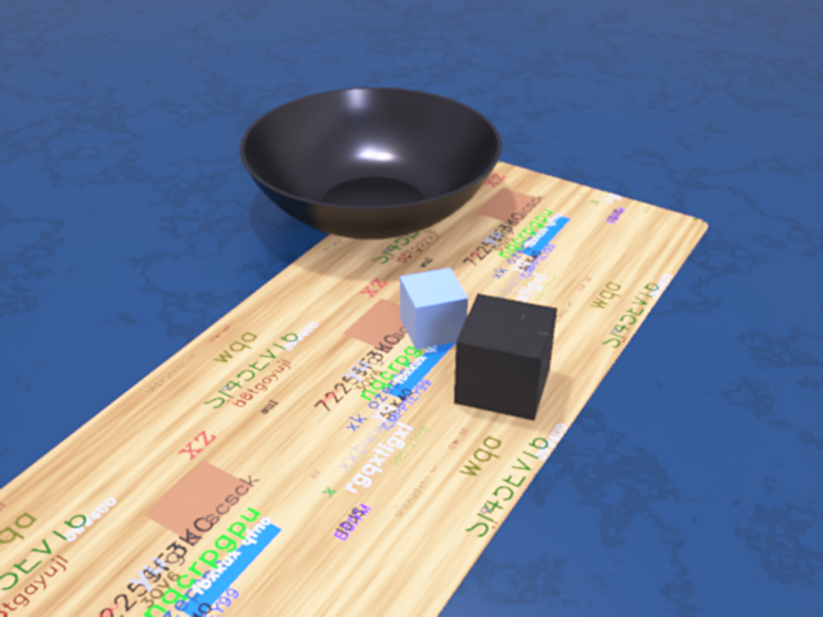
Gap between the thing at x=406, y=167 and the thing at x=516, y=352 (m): 0.089
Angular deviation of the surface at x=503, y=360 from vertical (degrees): 0
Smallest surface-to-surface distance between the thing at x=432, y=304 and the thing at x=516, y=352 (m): 0.014
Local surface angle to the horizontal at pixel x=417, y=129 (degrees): 53
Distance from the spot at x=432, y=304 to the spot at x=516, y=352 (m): 0.074
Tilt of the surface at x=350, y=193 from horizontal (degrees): 0
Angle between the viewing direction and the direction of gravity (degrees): 53
